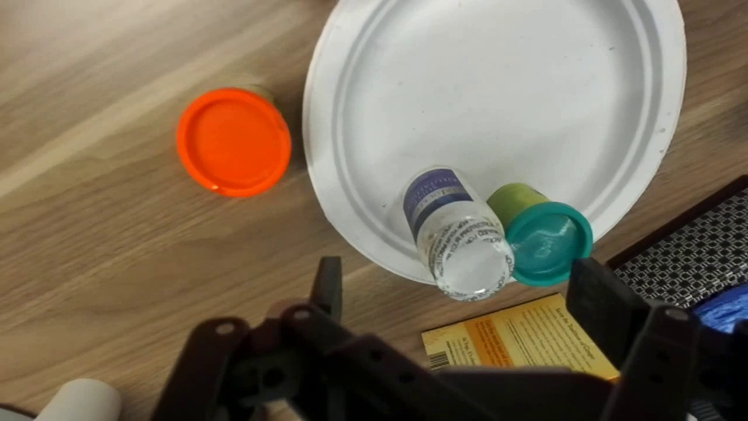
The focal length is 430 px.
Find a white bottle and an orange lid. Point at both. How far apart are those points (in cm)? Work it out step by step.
White bottle: pixel (463, 247), depth ≈ 20.3 cm
Orange lid: pixel (232, 129), depth ≈ 19.7 cm
Difference in the image plane ≈ 12.1 cm
Depth difference = 20.3 - 19.7 = 0.6 cm
Distance = √(difference in the image plane² + depth difference²) = √(12.1² + 0.6²) = 12.1 cm
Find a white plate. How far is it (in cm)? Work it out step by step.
Pixel: (510, 89)
Opposite edges: (304, 141), (669, 141)
Apparent span = 669 - 304 = 365 px
Actual span ≈ 21.5 cm
Distance from the camera = focal length × actual span / apparent span = 430 × 21.5 / 365 = 25.3 cm
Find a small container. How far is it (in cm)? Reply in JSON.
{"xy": [549, 230], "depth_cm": 23.6}
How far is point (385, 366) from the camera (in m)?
0.088
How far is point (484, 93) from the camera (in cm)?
25.2
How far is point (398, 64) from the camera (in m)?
0.239
